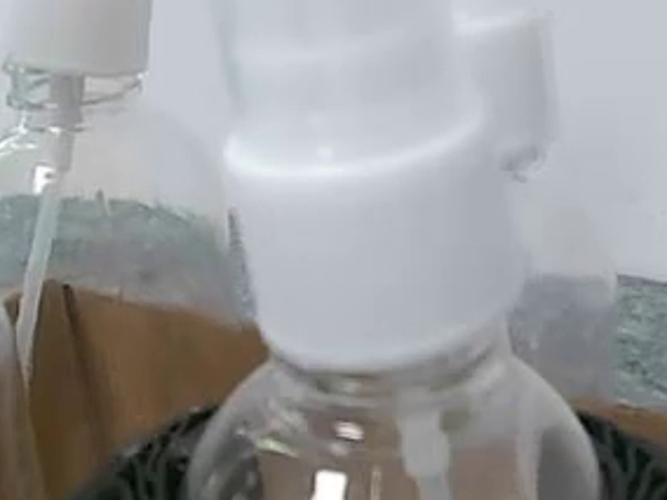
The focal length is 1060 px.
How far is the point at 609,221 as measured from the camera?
0.374 meters

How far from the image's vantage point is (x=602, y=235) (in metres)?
0.379

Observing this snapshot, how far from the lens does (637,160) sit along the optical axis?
359 mm

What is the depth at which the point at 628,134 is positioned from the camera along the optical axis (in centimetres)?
35.6

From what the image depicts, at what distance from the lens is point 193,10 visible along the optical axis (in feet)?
1.341

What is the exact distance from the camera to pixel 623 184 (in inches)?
14.38
